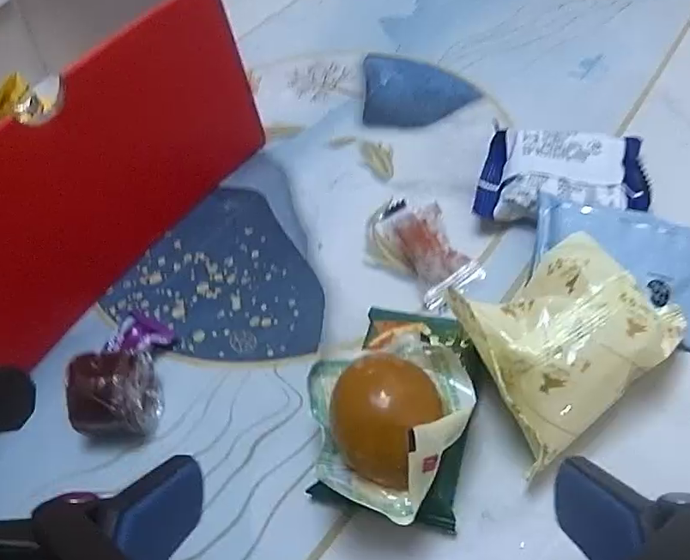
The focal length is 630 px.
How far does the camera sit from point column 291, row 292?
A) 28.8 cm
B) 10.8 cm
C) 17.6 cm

A) 28.8 cm

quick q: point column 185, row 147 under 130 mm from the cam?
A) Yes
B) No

B) No

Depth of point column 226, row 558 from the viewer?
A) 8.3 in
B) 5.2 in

A) 8.3 in

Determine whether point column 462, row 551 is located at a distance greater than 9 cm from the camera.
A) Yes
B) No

A) Yes

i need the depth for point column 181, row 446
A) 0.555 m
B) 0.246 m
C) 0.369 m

B) 0.246 m

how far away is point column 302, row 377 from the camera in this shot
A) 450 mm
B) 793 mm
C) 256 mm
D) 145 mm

C) 256 mm

